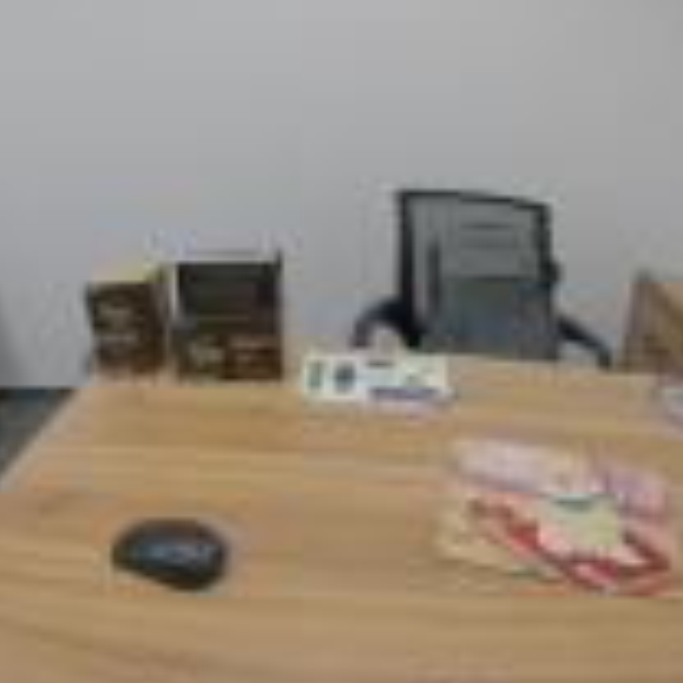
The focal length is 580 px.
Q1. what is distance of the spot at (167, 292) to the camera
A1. It's 83.2 centimetres away.

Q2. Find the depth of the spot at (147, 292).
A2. About 75.1 centimetres.

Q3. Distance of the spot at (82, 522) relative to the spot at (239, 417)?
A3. Somewhere around 24.3 centimetres.

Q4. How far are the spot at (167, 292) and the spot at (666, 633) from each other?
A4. About 76.6 centimetres.

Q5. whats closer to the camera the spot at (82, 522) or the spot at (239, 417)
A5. The spot at (82, 522), it seems.

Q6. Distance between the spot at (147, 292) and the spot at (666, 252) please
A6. About 178.5 centimetres.

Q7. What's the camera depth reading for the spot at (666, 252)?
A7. Around 180.5 centimetres.

